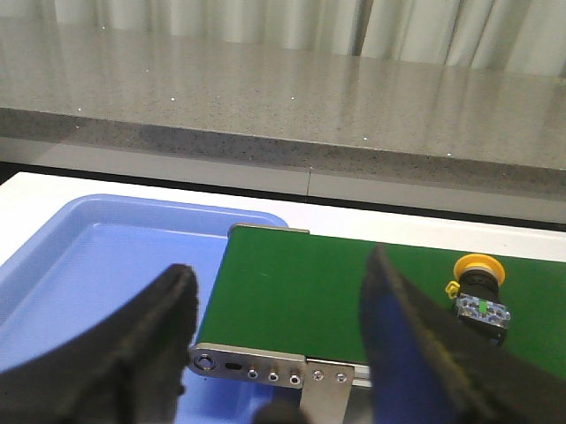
How far off is the spot at pixel [532, 335] from whoever took this picture? In mm, please. A rough figure will do. Around 334 millimetres.
How far is the spot at pixel [118, 250] from me, looking through this camera? In mm, please. A rough figure will do. Depth: 486 millimetres.
Let me check the distance from the spot at pixel [532, 335] to the spot at pixel [256, 276]. In mm, please. A rough figure will do. That's roughly 220 millimetres.
Which is nearest the camera out of the spot at pixel [227, 271] and the spot at pixel [439, 204]? That would be the spot at pixel [227, 271].
